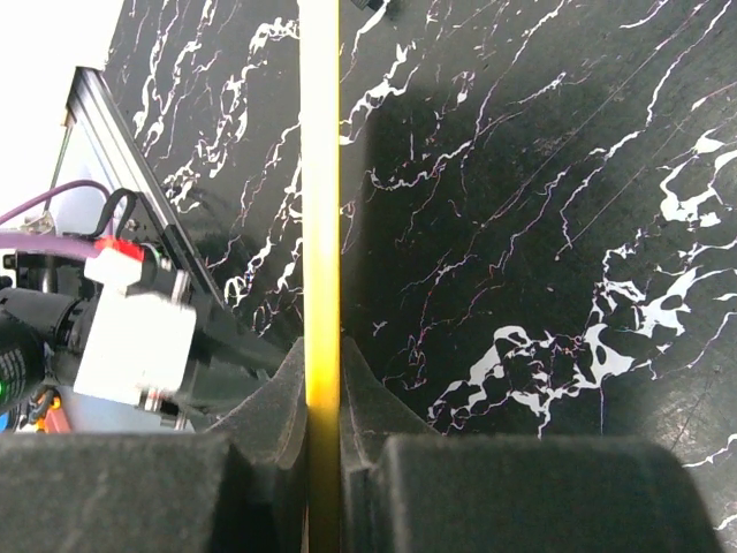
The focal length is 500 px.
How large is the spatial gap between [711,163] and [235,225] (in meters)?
0.36

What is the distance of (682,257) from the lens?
248 millimetres

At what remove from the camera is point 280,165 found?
0.42 meters

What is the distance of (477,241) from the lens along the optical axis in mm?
313

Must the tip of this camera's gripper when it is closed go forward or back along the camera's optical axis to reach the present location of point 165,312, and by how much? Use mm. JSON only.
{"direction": "forward", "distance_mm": 74}

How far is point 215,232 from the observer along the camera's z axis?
48.2cm

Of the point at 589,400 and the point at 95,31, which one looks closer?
the point at 589,400

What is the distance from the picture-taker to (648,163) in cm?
25.4

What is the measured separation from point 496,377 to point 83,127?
25.36 inches

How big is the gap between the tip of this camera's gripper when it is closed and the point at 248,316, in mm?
326

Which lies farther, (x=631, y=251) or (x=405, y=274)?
(x=405, y=274)

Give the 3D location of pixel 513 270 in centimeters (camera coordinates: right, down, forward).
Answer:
(8.4, -0.4, 30.0)

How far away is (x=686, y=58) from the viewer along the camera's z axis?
0.24 meters

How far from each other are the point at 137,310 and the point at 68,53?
1.854 feet

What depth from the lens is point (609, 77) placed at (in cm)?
26.2

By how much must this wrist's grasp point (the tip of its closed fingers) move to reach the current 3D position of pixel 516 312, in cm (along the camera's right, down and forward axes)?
(10.5, 0.2, 15.2)

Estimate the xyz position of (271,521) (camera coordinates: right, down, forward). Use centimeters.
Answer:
(-1.1, 2.7, 5.4)

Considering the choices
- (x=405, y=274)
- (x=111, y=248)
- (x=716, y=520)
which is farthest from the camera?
(x=405, y=274)

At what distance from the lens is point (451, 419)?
33.2 centimetres

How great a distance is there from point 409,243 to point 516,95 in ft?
0.37

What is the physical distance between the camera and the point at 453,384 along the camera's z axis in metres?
0.33

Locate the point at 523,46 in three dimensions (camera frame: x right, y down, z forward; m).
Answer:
(0.086, -0.129, 0.287)

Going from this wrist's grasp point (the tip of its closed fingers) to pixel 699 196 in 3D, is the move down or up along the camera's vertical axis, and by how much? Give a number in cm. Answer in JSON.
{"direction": "up", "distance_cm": 5.6}

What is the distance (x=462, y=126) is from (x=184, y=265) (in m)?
0.34

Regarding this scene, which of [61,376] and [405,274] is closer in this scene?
[61,376]

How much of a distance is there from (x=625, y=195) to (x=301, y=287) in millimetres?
245

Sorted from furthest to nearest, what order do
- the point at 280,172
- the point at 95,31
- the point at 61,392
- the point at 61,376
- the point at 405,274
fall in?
the point at 61,392 > the point at 95,31 > the point at 280,172 > the point at 405,274 > the point at 61,376
